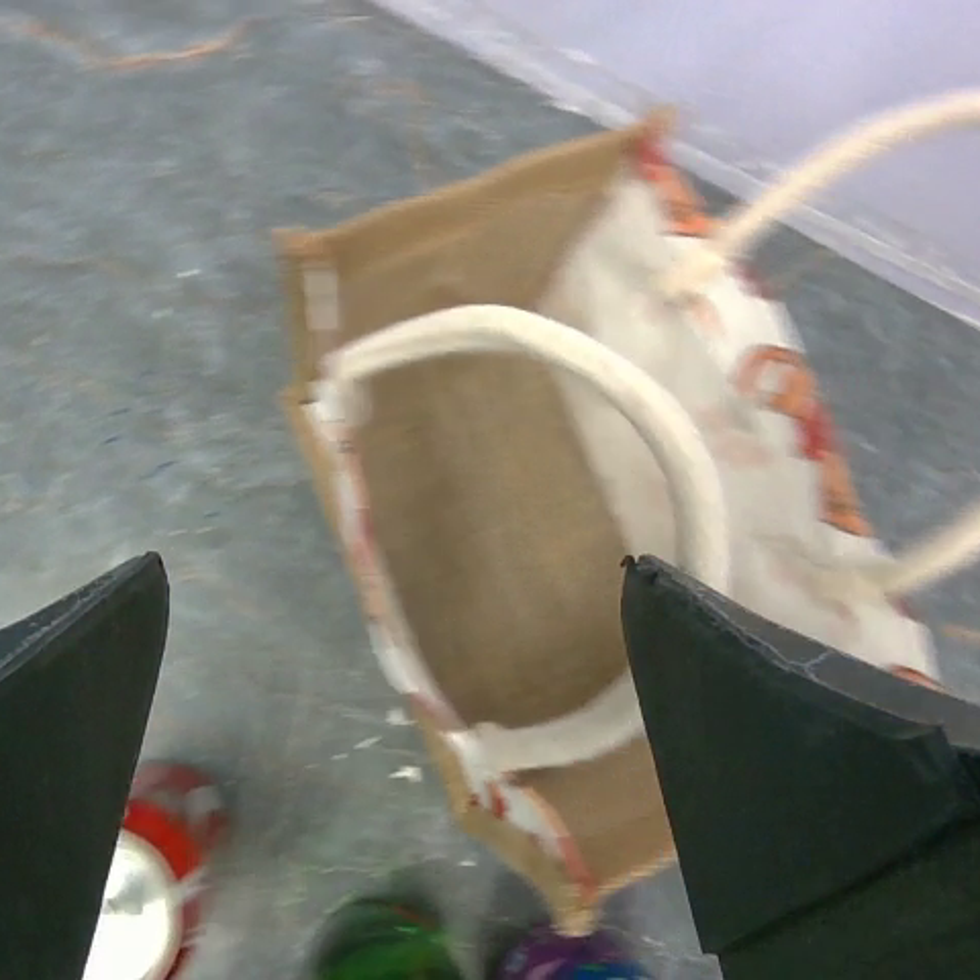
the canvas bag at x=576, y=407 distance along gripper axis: 19.5 cm
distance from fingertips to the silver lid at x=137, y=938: 15.4 cm
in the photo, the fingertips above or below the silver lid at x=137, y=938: above
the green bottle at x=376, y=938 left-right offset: left 0.8 cm
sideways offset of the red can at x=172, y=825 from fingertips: left 7.1 cm
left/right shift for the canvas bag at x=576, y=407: right 8.8 cm
